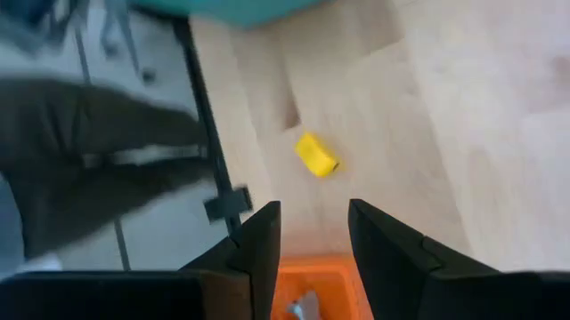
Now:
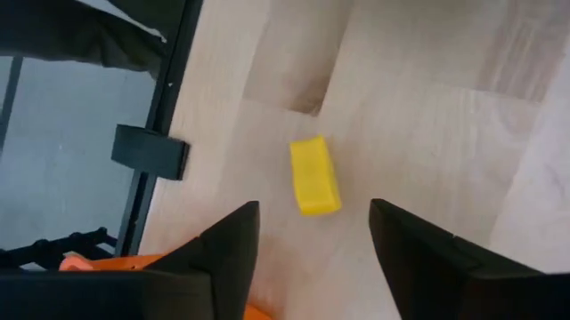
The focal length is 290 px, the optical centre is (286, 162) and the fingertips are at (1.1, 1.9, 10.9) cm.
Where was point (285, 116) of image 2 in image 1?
[284, 135]
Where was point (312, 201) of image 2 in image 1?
[319, 167]
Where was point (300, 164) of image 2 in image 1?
[303, 153]
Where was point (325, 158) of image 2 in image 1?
[313, 141]
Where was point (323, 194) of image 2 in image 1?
[322, 159]
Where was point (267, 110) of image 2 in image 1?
[274, 138]
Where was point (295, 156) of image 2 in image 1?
[299, 151]
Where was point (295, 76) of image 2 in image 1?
[277, 111]
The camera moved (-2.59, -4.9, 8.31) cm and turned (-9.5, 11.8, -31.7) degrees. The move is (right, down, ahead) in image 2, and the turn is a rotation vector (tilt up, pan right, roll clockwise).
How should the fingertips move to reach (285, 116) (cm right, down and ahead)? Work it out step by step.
Same point in image 1: (284, 135)
Lens distortion: small
Corrected for the turn = (284, 135) rotated by (9.5, -11.8, 31.7) degrees = (254, 73)
Parallax in y = 73 - 116 = -43 px
Pixels from centre = 73 - 162 = -89 px
Depth = (focal length * move down - pixels from centre * move ahead) / parallax = (290 * (-4.9) - (-89) * 8.31) / (-43) = (-1421 - (-739.59)) / (-43) = -681.41 / (-43) = 15.8 cm
Right of the camera = (x - centre x) * depth / focal length = (285 - 286) * 15.8 / 290 = -0.1 cm
Down from the camera = (y - centre y) * depth / focal length = (116 - 162) * 15.8 / 290 = -2.5 cm
From the fingertips = (right, down, depth) - fingertips = (-0.1, -2.5, 15.8) - (1.1, 1.9, 10.9) = (-1.2, -4.4, 4.9) cm
If I closed now, would that point be between the fingertips? no
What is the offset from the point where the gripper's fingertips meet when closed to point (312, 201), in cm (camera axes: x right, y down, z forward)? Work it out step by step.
Same point in image 1: (319, 167)
Lens distortion: small
Corrected for the turn = (319, 167) rotated by (9.5, -11.8, 31.7) degrees = (267, 121)
Parallax in y = 121 - 201 = -80 px
Pixels from centre = 121 - 162 = -41 px
Depth = (focal length * move down - pixels from centre * move ahead) / parallax = (290 * (-4.9) - (-41) * 8.31) / (-80) = (-1421 - (-340.71)) / (-80) = -1080.29 / (-80) = 13.5 cm
Right of the camera = (x - centre x) * depth / focal length = (312 - 286) * 13.5 / 290 = 1.2 cm
Down from the camera = (y - centre y) * depth / focal length = (201 - 162) * 13.5 / 290 = 1.8 cm
From the fingertips = (right, down, depth) - fingertips = (1.2, 1.8, 13.5) - (1.1, 1.9, 10.9) = (0.1, -0.1, 2.6) cm
If I closed now, would that point be between the fingertips? no
